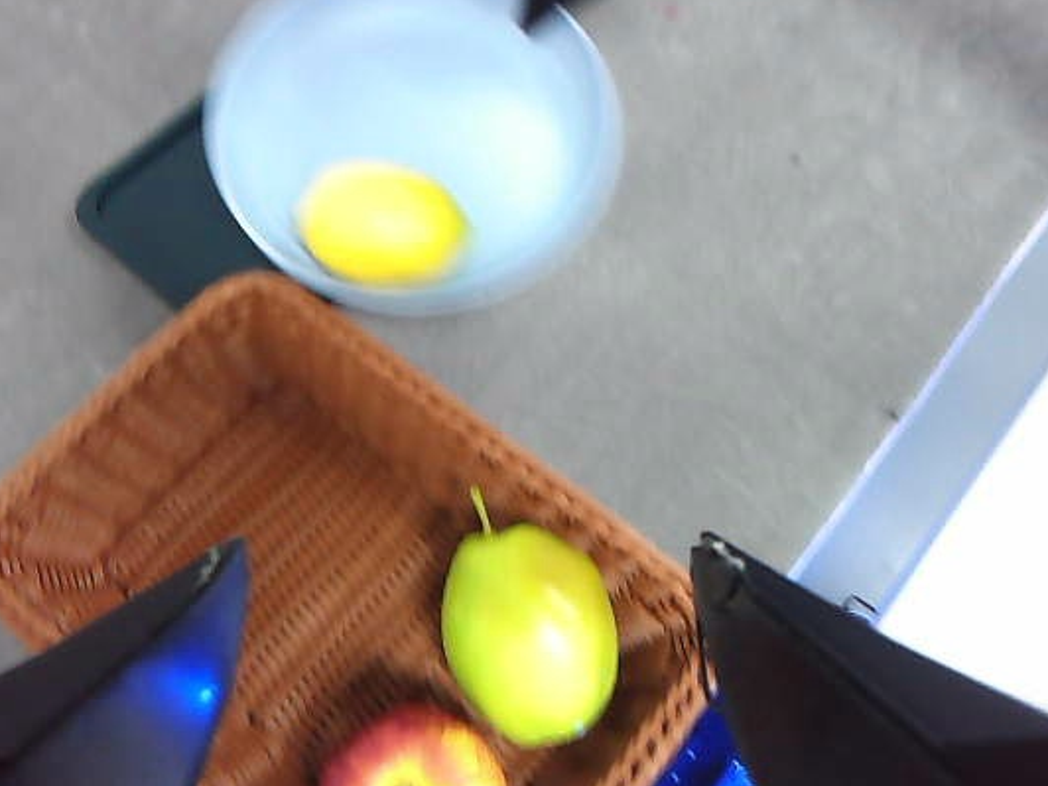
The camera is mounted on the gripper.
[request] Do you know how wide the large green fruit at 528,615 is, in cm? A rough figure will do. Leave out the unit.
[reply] 8
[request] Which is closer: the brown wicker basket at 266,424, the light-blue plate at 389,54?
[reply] brown wicker basket
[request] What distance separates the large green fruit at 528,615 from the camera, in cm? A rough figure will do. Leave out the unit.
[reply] 35
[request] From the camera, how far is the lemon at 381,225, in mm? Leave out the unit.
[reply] 458
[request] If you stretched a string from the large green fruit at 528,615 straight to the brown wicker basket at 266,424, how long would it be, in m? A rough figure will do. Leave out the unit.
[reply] 0.19
